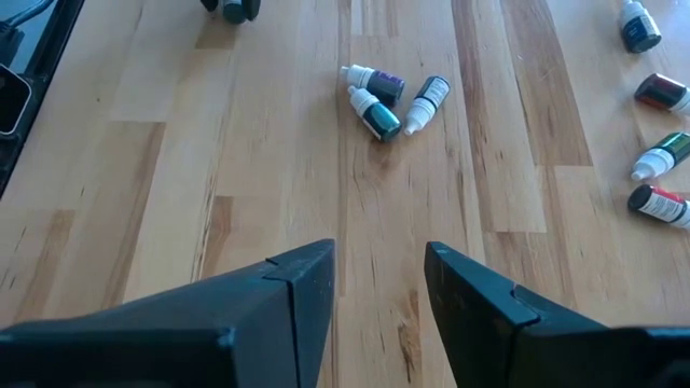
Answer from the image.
Suppose the image is cut in two down the middle and only the left piece is saved. Is the white cap at pixel <654, 163> in the saved piece?
No
Sweeping your gaze up the frame from its lower edge, which would you notice first, the white cap at pixel <654, 163> or the bottle at pixel <435, 91>?
The white cap
To push the white cap at pixel <654, 163> off the nearer of the photo's left and right edges, which side of it do I poke, right or left?
Left
